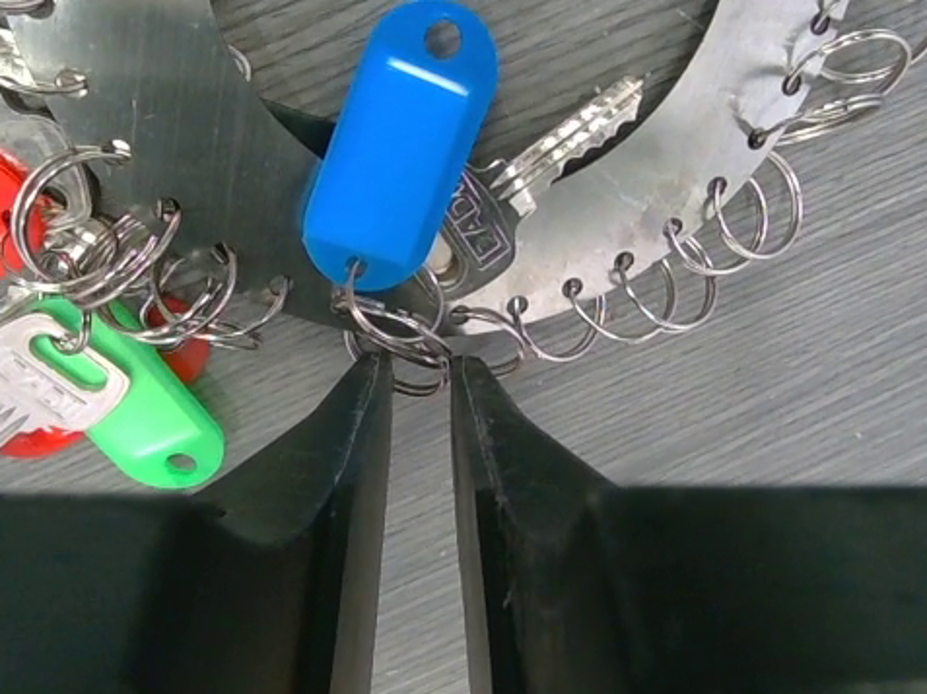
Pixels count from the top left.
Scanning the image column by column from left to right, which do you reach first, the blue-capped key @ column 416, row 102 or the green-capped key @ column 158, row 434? The green-capped key.
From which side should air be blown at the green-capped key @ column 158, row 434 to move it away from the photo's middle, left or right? Right.
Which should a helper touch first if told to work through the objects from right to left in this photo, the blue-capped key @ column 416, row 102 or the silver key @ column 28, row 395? The blue-capped key.
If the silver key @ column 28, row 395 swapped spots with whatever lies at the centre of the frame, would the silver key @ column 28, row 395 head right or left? Right.
